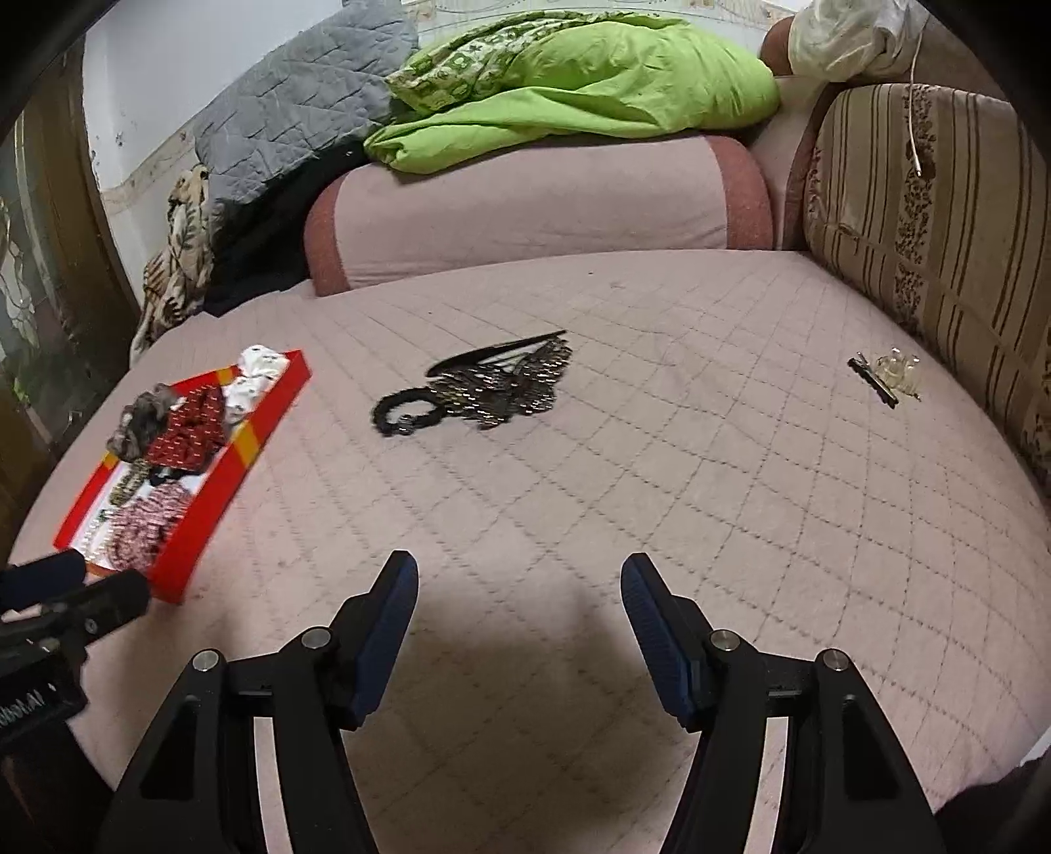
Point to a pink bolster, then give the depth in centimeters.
[539, 211], 52 cm

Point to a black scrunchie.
[404, 411]

